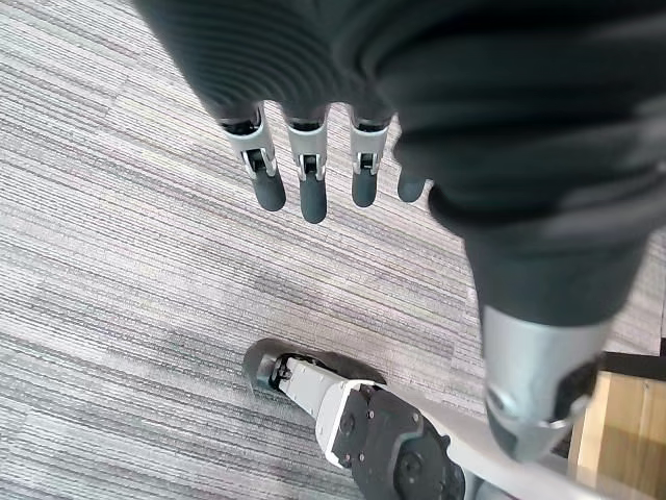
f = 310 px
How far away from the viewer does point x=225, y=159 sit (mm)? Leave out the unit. 412
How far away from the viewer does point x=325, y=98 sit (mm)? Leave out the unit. 80
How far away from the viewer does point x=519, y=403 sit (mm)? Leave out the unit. 64
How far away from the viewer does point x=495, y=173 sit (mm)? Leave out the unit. 47
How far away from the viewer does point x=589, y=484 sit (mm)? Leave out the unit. 100
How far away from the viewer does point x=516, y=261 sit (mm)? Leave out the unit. 51
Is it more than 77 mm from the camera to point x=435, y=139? no
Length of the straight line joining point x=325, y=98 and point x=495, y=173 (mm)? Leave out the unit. 51
